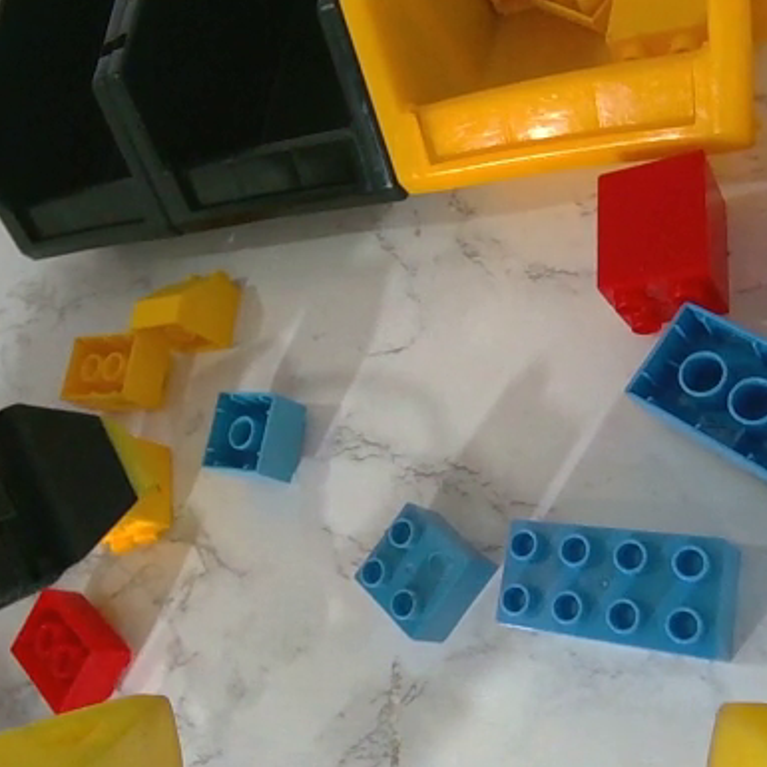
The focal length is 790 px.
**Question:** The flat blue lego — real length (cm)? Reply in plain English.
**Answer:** My estimate is 6.5 cm.

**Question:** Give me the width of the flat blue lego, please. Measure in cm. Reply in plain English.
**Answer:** I'd estimate 3.0 cm.

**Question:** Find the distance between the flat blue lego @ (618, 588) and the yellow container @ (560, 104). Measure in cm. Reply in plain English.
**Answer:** Roughly 14.7 cm in a straight line.

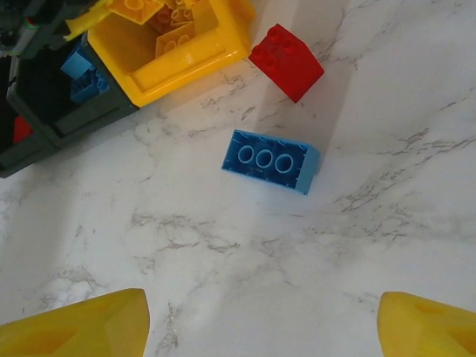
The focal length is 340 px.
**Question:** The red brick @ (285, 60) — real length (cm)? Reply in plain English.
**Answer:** My estimate is 4.8 cm.

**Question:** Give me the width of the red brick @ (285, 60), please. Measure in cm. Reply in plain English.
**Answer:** I'd estimate 3.1 cm.

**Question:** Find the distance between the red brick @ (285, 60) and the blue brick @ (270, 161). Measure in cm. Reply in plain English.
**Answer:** Roughly 6.7 cm in a straight line.

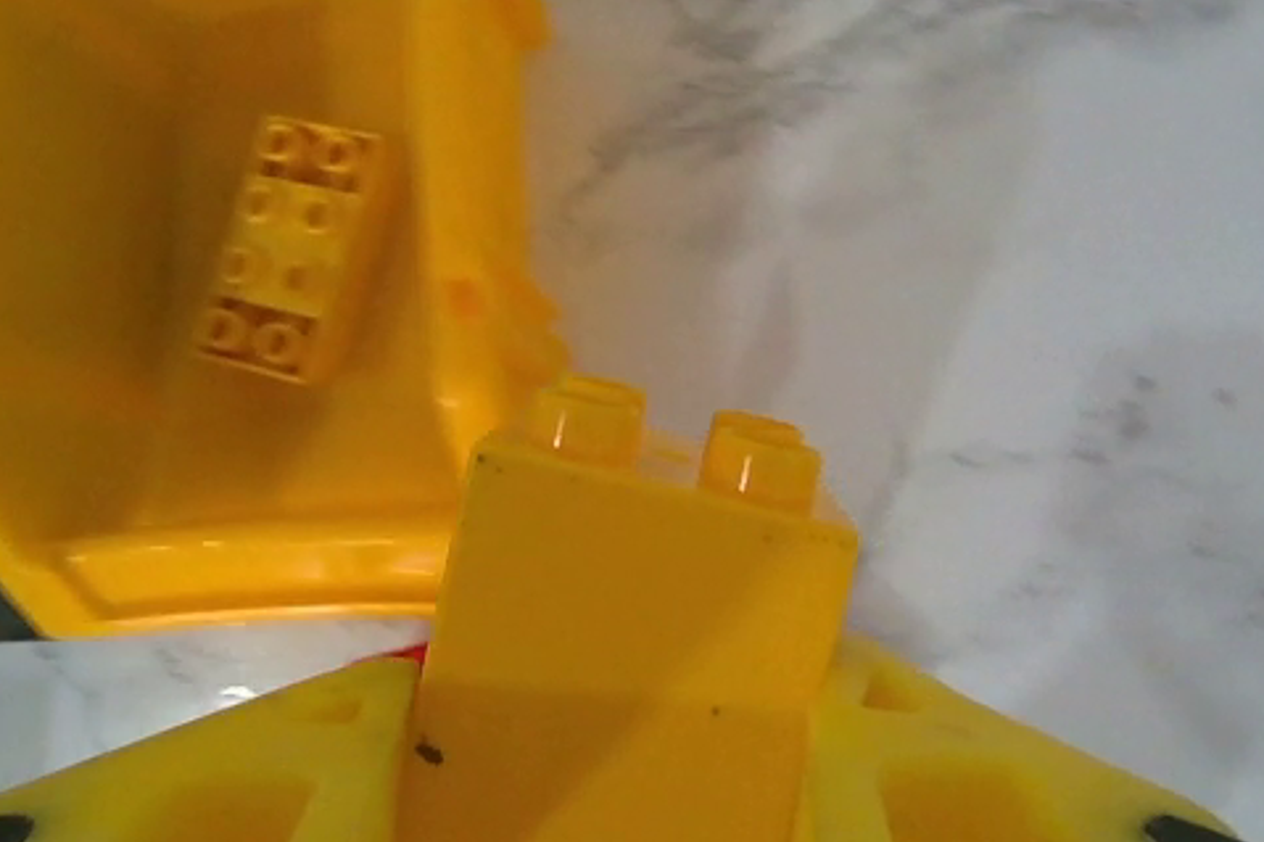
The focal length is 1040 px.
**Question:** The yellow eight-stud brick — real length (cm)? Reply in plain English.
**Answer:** My estimate is 6.2 cm.

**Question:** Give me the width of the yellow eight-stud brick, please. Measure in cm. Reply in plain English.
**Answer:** I'd estimate 3.6 cm.

